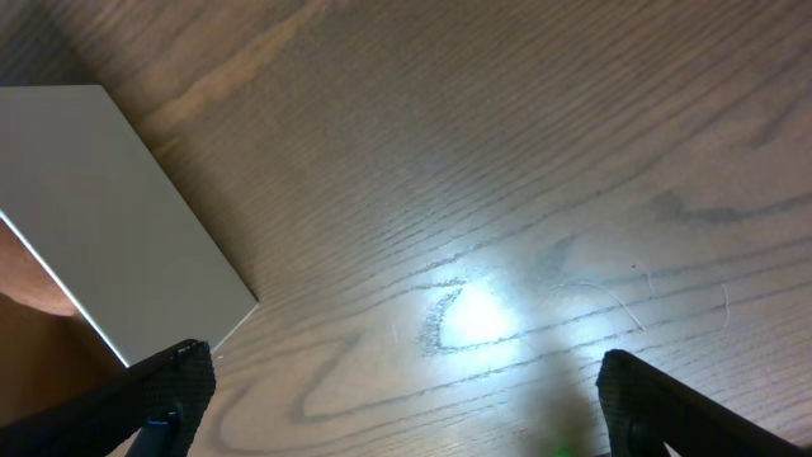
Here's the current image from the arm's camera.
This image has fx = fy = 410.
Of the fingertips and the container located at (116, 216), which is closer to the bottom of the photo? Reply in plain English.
The fingertips are closer to the bottom edge than the container located at (116, 216).
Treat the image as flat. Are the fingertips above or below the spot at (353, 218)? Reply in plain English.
The fingertips appear below the spot at (353, 218) in the image.
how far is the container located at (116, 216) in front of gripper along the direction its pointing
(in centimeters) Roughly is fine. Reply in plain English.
Counting only the direction the gripper points, the container located at (116, 216) is ahead of the jaw tips by 14 cm.
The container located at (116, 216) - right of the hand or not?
nope
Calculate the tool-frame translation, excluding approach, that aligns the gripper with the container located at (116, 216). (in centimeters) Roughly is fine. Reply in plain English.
The in-plane displacement from the gripper axis to the container located at (116, 216) amounts to 17 cm to the left and 2 cm down.
